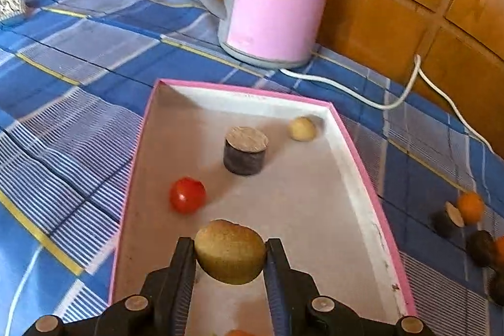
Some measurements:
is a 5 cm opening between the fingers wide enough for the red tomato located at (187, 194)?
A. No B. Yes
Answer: B
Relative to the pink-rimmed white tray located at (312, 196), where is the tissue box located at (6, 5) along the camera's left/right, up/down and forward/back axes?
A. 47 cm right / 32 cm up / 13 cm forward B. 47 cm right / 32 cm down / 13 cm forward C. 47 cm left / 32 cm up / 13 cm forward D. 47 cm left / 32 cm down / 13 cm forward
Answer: C
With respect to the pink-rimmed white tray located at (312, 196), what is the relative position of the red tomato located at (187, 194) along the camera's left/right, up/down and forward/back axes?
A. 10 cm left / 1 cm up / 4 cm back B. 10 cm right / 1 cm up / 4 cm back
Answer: A
